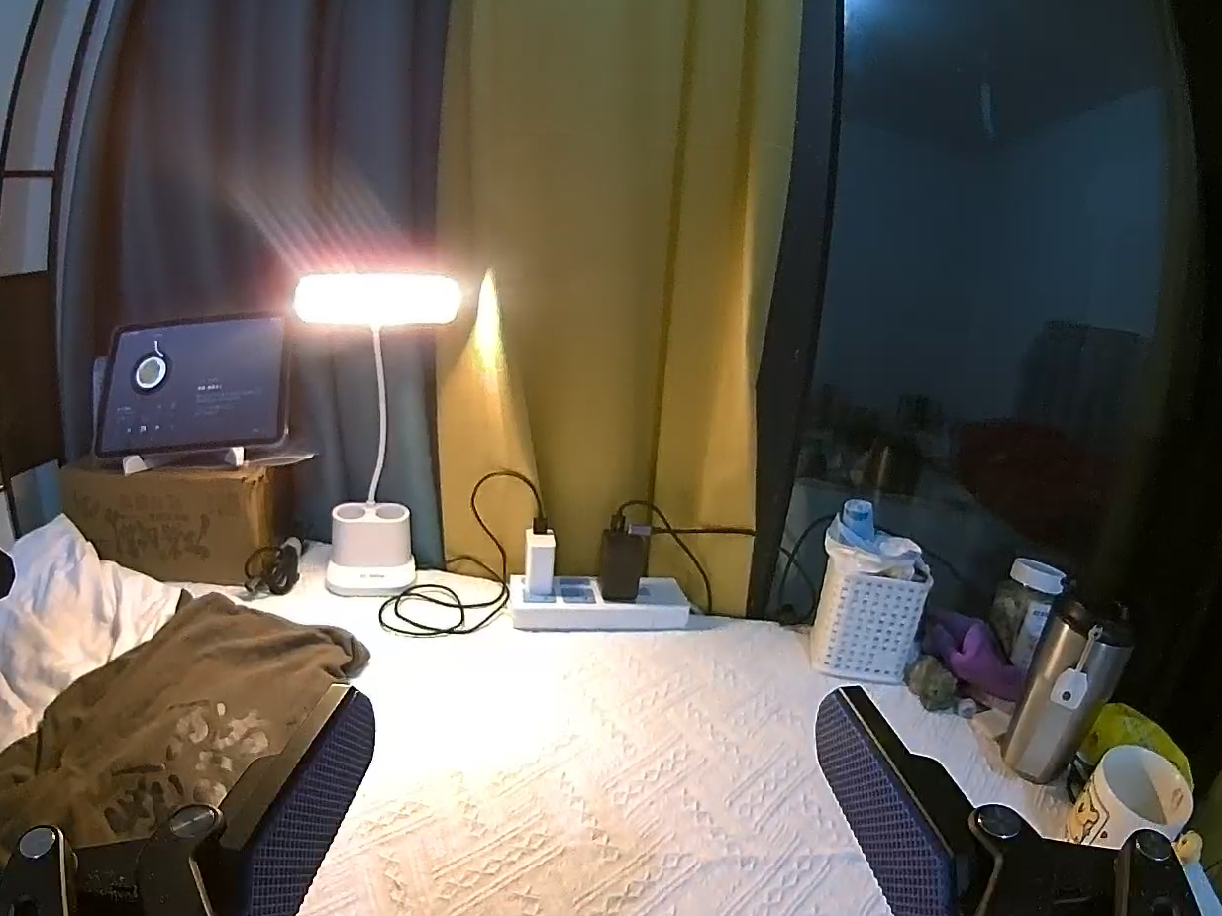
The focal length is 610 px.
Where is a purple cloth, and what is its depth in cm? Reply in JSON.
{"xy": [961, 639], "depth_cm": 53.3}
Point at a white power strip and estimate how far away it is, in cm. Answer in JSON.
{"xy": [576, 608], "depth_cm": 61.6}
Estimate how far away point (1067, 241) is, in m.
0.553
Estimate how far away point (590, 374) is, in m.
0.586
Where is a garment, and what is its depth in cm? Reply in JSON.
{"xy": [152, 733], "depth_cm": 33.6}
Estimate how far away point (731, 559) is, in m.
0.638
